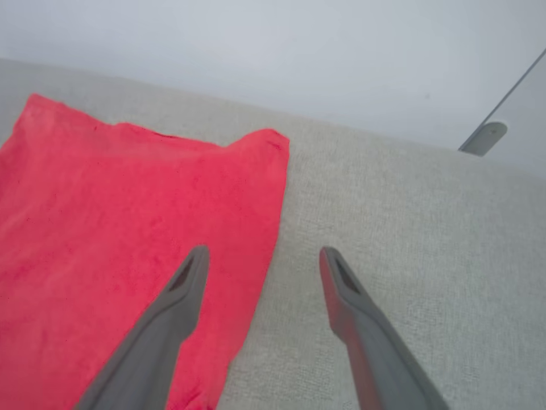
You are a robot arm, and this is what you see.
- Could you tell me how far apart point (102, 176) and point (148, 25) really are?
- 294 millimetres.
- Point (263, 94) closer than 800 millimetres to the lens?
- Yep.
- How far off is point (102, 176) from whoever took this picture?
- 281 millimetres.
- Tell me the distance from the viewpoint to point (167, 200).
- 273 millimetres.
- If I drew a straight line from point (436, 232) to point (167, 200), how long would it be?
- 263 millimetres.
- What distance separates point (148, 25) from the camera?
- 430 millimetres.
- Under 200 millimetres from the camera, point (52, 105)?
- Nope.
